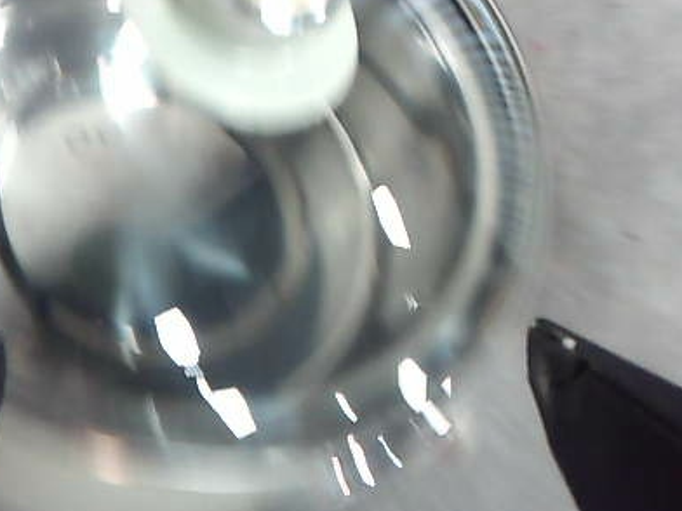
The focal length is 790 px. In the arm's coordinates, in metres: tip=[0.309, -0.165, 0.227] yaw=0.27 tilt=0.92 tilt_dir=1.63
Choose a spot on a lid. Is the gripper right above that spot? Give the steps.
Lid: pixel (317, 193)
Going straight down, the gripper lands at: (180, 455)
Gap right in the image ≈ 0.074 m
Gap up in the image ≈ 0.143 m
Image right, in the arm's axes = (cos(yaw), sin(yaw)) = (cos(0.27), sin(0.27)) = (0.964, 0.267)
Image up, in the arm's axes = (-sin(yaw), cos(yaw)) = (-0.267, 0.964)
Move = gap right · image right + gap up · image up = 0.074 · (0.964, 0.267) + 0.143 · (-0.267, 0.964) = (0.033, 0.158) m
New position = tip + move = (0.309, -0.165) + (0.033, 0.158) = (0.342, -0.007) m
Length of the move = √(0.033² + 0.158²) = 0.161 m
Lined up (within 0.02 m)? 0.161 ≥ 0.02, so no
